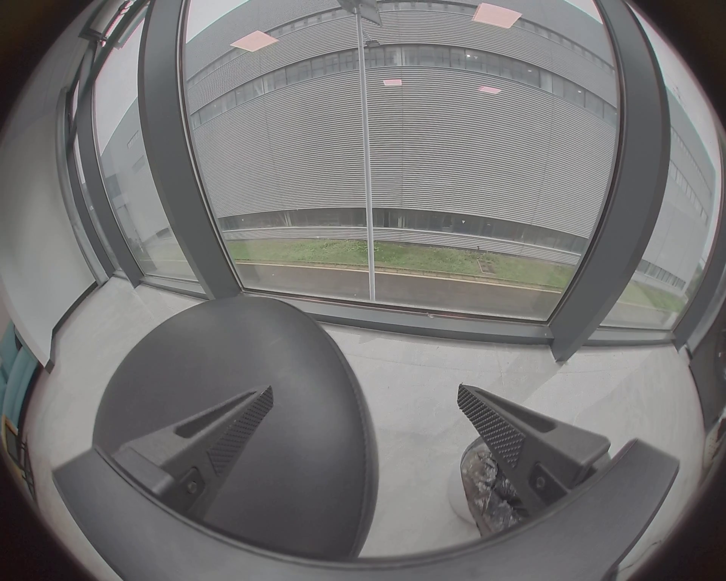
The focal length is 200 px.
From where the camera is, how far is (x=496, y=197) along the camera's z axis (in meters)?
0.447

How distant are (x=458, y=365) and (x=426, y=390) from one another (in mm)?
146

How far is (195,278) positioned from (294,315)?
1313 millimetres

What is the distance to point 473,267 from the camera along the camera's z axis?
0.596m

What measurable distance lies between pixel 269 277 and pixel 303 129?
0.602 meters

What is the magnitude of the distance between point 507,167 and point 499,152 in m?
0.045

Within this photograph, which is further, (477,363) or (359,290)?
(359,290)

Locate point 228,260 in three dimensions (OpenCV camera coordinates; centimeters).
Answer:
(-62.3, -14.5, 79.7)

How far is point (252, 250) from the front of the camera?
752 millimetres

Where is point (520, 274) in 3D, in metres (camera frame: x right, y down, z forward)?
(0.537, -0.060, 0.560)

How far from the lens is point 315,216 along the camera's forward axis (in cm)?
61.0

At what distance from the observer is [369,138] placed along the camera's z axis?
0.433 meters

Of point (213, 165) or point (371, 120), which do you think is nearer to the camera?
point (371, 120)

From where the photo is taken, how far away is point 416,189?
49.6 centimetres

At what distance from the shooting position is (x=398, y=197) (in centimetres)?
52.1

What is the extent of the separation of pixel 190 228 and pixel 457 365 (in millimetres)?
1105

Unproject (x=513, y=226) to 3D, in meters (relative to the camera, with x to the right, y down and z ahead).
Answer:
(0.448, -0.194, 0.479)

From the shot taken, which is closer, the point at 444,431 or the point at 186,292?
the point at 444,431

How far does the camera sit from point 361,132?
16.88 inches

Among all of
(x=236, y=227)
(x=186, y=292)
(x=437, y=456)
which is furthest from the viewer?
(x=186, y=292)

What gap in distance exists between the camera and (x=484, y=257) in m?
0.564

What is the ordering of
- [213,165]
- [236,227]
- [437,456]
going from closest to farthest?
1. [437,456]
2. [213,165]
3. [236,227]

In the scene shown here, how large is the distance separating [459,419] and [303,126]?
0.939m
